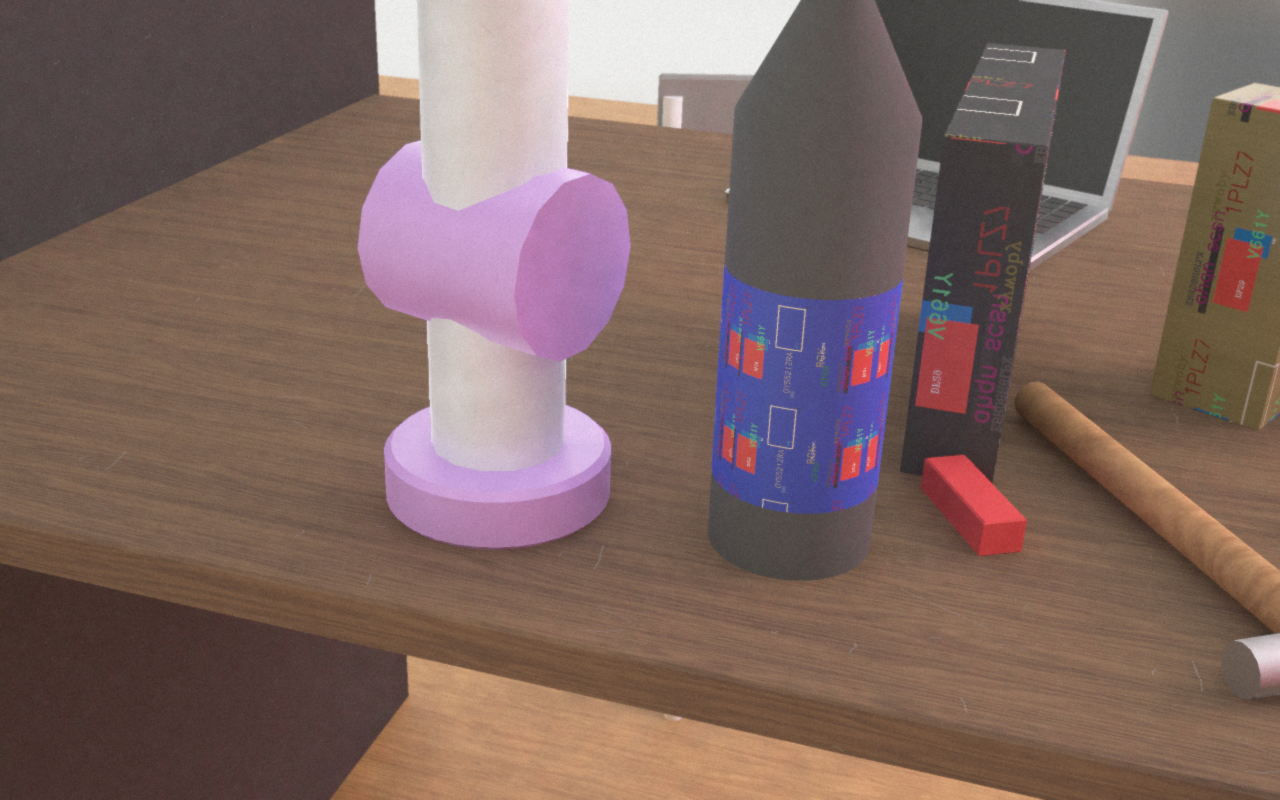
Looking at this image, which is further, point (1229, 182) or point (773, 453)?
point (1229, 182)

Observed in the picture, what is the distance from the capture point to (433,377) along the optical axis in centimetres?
72.6

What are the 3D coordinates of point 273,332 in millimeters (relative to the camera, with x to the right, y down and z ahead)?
(-261, -48, 976)

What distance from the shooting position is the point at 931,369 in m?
0.785

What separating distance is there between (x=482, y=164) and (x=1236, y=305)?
50.4cm

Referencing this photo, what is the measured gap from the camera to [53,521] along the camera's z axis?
2.412 ft

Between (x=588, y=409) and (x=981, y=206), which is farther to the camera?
(x=588, y=409)

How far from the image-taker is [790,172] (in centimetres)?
61.9

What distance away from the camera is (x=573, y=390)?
2.972ft

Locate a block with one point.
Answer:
[973, 505]

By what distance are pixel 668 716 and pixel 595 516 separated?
1312 millimetres

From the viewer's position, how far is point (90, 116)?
116.0 centimetres

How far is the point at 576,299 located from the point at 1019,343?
43.7 cm

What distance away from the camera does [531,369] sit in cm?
71.1

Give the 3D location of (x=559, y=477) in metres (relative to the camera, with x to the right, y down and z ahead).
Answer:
(-0.043, 0.041, 0.726)

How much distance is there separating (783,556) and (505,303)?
192 millimetres

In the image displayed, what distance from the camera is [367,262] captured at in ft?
2.313

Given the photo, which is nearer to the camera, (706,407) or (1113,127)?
(706,407)
